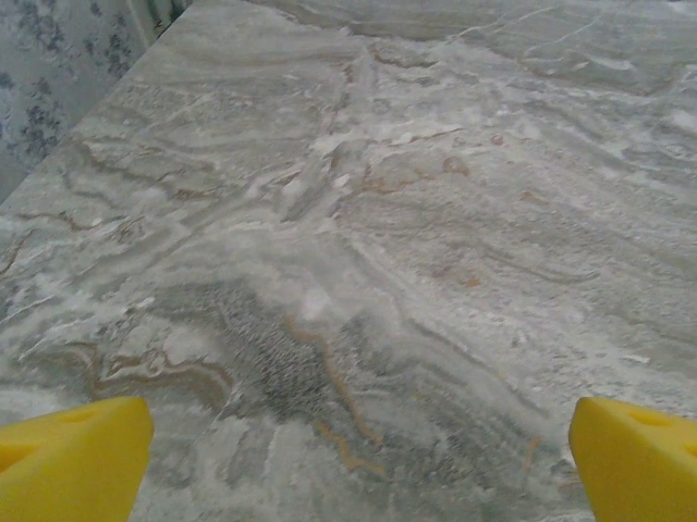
depth of the spot at pixel (371, 96) (m) = 0.273
real distance the spot at pixel (239, 384) to the spot at pixel (144, 421) (m) = 0.068
the spot at pixel (144, 421) depth (m) = 0.092
